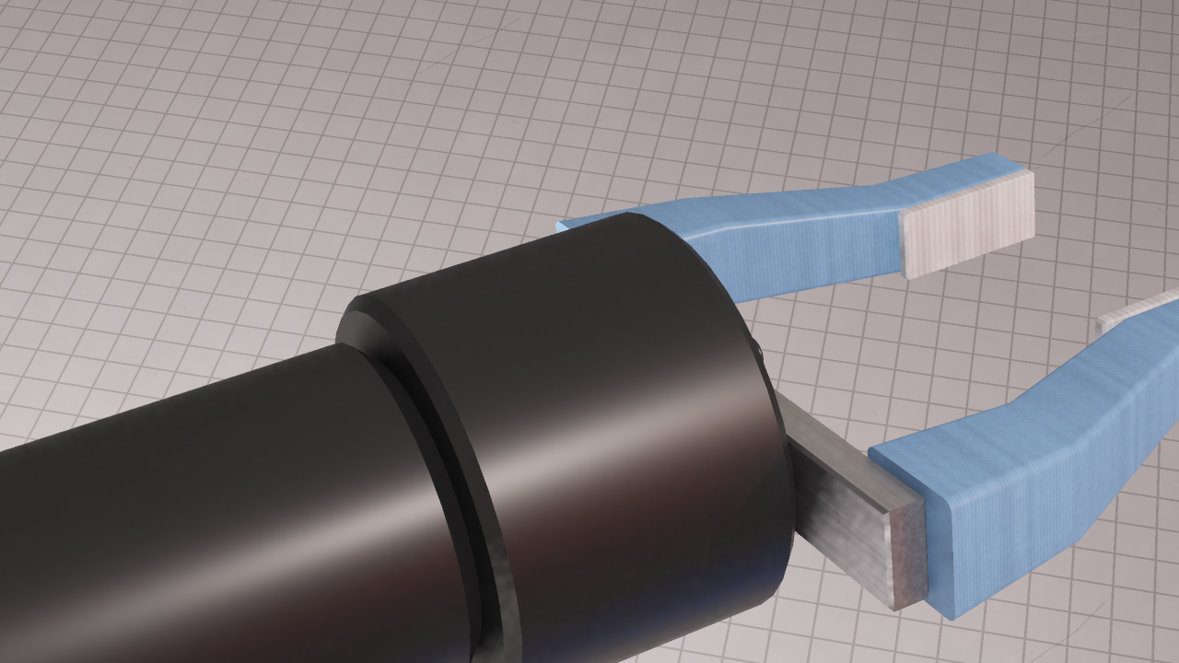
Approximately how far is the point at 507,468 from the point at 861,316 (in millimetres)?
589

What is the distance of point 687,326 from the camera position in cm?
25.4

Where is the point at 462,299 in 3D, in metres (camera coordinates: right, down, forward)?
(-0.016, -0.004, 0.255)

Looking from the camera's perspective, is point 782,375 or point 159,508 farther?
point 782,375

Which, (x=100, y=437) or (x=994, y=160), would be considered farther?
(x=994, y=160)

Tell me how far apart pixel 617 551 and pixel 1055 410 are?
59 millimetres

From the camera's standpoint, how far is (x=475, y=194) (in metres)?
0.869

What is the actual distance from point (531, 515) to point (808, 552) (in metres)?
0.506

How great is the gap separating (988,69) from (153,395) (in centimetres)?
40.6

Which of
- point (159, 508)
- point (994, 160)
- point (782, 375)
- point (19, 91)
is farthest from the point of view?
point (19, 91)

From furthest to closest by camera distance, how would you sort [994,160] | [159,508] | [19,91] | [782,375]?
[19,91] → [782,375] → [994,160] → [159,508]

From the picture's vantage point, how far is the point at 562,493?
0.799ft

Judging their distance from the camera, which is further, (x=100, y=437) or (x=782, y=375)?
(x=782, y=375)

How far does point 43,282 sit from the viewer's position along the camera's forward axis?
835mm

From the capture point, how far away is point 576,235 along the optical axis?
0.269m

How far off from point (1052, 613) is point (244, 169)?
1.300ft

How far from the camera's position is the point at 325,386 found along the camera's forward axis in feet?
0.817

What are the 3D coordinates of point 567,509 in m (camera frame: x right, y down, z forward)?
(-0.003, 0.022, 0.244)

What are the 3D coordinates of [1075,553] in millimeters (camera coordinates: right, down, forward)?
(178, 81, 735)

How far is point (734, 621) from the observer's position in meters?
0.716

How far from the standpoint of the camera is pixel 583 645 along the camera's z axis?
254 mm

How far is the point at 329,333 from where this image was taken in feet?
2.669

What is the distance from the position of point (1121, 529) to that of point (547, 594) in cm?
53.8
